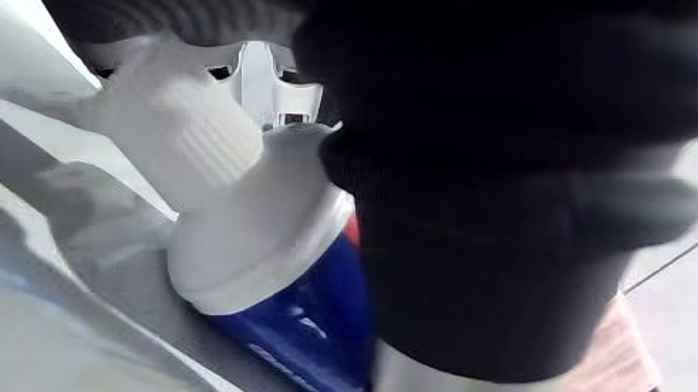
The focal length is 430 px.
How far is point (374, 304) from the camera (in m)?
0.065
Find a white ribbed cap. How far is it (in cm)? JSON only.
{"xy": [184, 131], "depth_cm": 8.4}
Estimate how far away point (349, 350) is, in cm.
12.0
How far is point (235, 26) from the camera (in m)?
0.070
